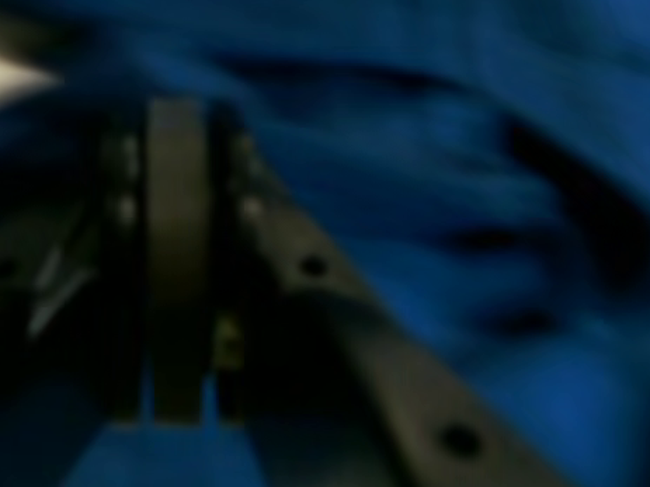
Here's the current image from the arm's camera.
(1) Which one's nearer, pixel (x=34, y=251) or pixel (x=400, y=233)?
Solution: pixel (x=34, y=251)
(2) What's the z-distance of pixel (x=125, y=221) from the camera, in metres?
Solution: 0.09
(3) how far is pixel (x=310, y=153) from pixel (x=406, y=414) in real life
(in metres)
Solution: 0.09
